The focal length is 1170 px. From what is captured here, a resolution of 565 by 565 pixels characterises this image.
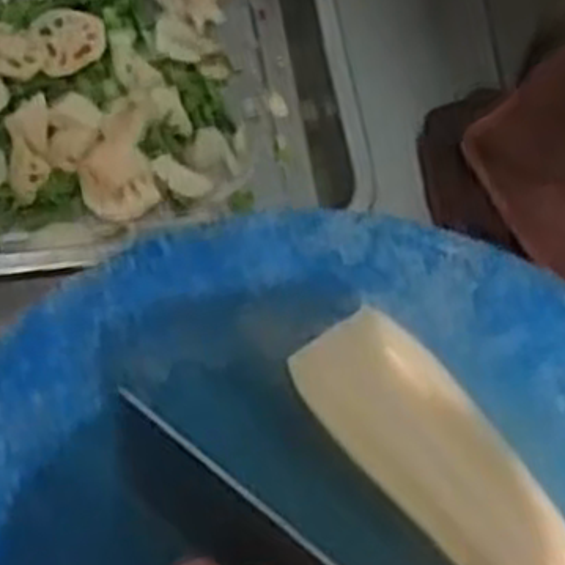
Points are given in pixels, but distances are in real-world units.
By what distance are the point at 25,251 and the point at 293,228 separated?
16.5 centimetres

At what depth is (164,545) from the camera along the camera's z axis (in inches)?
21.59

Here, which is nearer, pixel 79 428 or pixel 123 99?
pixel 79 428

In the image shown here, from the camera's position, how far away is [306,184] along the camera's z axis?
0.740 m

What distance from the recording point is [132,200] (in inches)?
27.25

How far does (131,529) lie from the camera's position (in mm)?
551

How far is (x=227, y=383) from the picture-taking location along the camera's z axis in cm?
58.7

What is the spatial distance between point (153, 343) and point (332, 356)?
0.095m

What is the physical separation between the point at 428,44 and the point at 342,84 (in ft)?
0.540

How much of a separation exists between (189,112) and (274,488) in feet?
0.886

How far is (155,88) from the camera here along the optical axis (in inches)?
28.63

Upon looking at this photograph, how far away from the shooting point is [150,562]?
547mm

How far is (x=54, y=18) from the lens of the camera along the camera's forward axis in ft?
2.392

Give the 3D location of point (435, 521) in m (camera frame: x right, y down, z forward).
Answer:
(0.069, 0.109, 0.536)

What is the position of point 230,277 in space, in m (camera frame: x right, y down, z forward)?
(-0.027, -0.002, 0.613)

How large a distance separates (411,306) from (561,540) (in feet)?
0.478

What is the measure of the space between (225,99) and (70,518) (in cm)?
31.8

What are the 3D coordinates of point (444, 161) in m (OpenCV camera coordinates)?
(0.100, -0.075, 0.747)

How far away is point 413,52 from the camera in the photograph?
0.876m

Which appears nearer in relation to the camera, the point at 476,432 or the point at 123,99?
the point at 476,432
